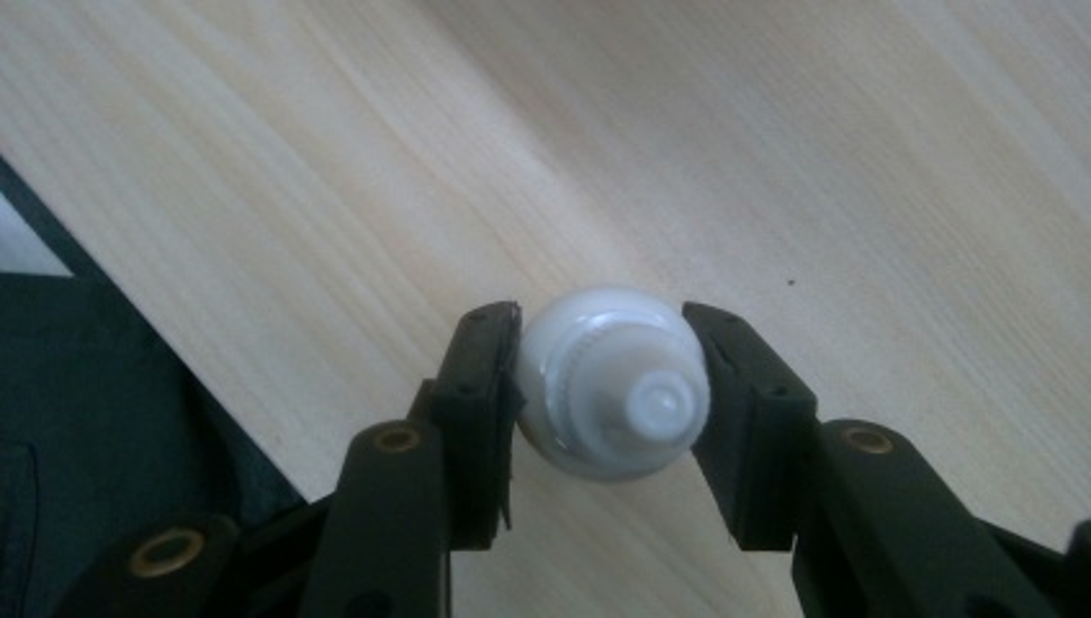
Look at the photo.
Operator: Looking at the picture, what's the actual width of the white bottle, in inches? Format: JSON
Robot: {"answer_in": 1.1}
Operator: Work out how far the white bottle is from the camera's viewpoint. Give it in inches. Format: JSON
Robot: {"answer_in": 2.9}
